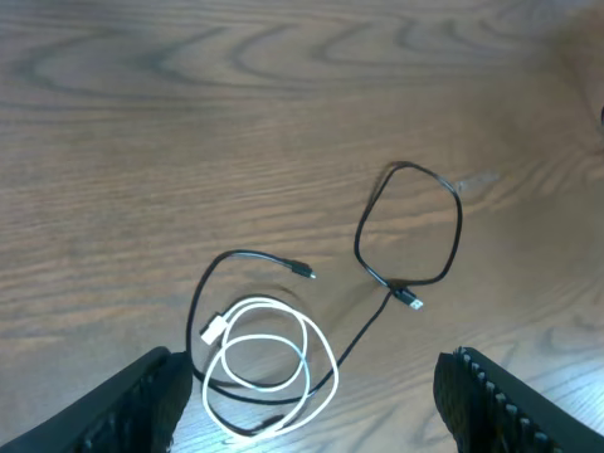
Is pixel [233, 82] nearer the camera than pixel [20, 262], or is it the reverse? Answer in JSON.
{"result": "pixel [20, 262]"}
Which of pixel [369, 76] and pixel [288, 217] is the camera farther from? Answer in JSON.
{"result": "pixel [369, 76]"}
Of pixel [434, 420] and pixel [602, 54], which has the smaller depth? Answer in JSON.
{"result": "pixel [434, 420]"}
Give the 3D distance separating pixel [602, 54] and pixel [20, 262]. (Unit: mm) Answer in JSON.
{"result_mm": 933}
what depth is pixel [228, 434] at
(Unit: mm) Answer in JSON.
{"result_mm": 391}
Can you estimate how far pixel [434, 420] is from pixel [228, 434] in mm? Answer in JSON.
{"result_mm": 239}
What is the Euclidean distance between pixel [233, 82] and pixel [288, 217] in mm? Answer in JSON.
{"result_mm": 163}
